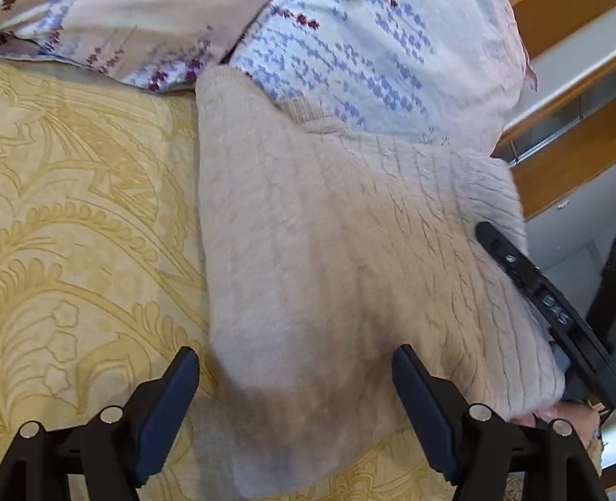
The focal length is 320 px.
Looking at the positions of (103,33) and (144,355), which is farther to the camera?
(103,33)

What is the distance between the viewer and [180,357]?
0.313 ft

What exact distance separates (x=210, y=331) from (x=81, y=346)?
0.180 feet

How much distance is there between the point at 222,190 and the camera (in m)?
0.149

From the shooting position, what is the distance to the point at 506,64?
1.003 ft

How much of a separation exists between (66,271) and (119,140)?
3.41 inches

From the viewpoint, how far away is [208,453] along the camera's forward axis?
0.343ft

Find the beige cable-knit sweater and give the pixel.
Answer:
(349, 270)

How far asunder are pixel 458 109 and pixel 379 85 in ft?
0.364

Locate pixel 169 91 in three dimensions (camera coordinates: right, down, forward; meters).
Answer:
(-0.103, -0.123, 0.201)

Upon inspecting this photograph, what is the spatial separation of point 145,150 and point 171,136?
25 millimetres

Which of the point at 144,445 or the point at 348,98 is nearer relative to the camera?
the point at 144,445

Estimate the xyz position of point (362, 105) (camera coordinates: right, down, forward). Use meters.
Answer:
(0.049, -0.129, 0.256)

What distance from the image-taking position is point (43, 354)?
0.255ft

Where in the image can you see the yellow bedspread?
(17, 245)

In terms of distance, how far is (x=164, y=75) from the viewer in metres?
0.185

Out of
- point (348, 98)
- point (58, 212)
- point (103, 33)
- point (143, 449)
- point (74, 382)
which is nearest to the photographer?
point (143, 449)

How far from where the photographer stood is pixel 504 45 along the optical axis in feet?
0.934

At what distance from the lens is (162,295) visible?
0.127 meters
